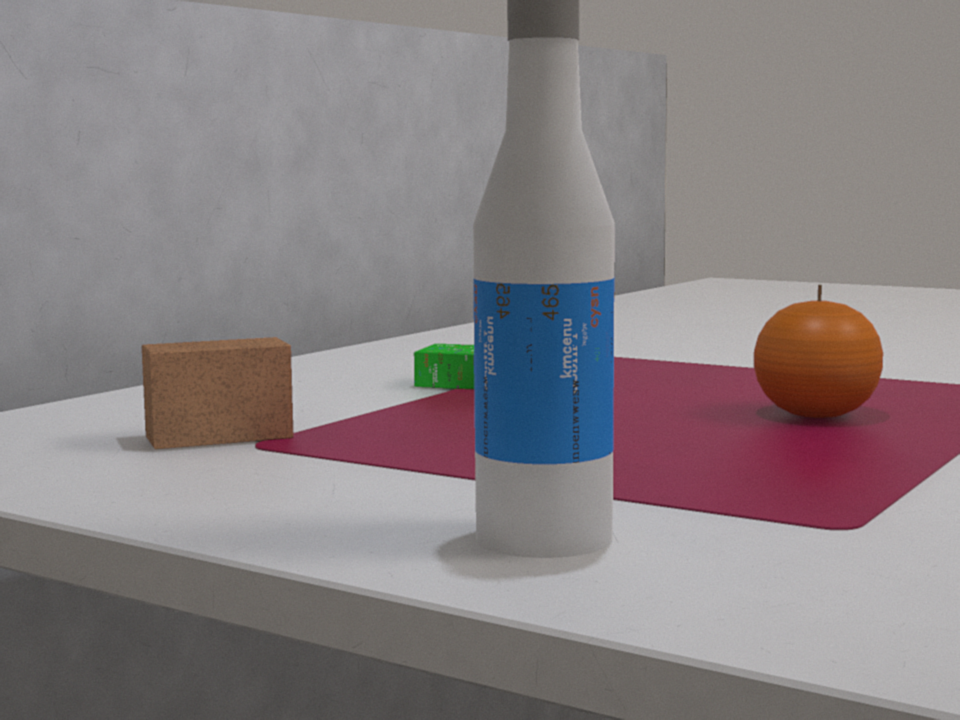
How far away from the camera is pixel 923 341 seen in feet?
4.005

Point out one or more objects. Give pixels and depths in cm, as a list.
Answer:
- box (217, 392): 80.5 cm

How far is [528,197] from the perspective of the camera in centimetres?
56.8

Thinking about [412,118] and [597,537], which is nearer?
[597,537]

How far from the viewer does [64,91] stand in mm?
1038

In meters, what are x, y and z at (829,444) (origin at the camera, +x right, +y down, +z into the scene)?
(0.199, 0.048, 0.796)

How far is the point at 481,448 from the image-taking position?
596 millimetres

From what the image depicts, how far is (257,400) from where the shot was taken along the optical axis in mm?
814

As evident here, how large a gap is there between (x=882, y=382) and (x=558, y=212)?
512 millimetres

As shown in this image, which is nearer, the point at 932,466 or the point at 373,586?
the point at 373,586

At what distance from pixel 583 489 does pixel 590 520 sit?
14mm

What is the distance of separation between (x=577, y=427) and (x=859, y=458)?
24.6cm

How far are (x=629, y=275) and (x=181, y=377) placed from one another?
1076 millimetres

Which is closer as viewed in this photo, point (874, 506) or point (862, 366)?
point (874, 506)

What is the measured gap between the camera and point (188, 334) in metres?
1.162

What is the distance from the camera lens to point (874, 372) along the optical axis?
847mm

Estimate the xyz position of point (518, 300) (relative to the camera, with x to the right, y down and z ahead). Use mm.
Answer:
(16, -24, 571)

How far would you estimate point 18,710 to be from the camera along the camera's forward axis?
1.047 meters
